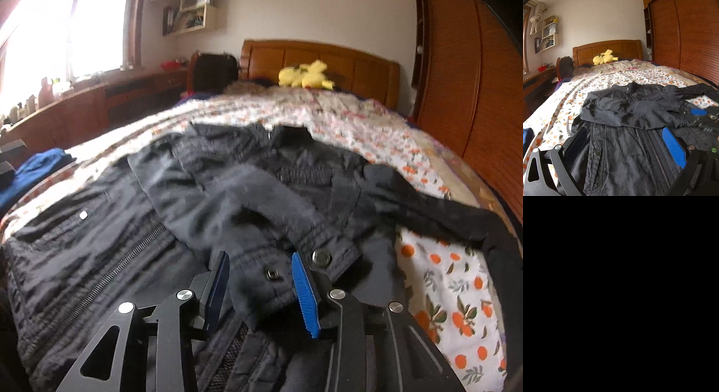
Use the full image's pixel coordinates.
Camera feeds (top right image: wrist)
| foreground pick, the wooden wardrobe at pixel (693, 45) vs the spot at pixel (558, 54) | The wooden wardrobe at pixel (693, 45) |
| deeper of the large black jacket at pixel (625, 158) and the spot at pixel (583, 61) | The spot at pixel (583, 61) |
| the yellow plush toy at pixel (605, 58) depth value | 63 inches |
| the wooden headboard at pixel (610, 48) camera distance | 67 inches |
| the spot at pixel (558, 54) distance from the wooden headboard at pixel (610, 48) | 47 inches |
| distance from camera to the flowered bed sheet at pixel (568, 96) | 23 inches |
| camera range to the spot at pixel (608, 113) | 15 inches |
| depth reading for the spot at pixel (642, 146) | 9 inches |
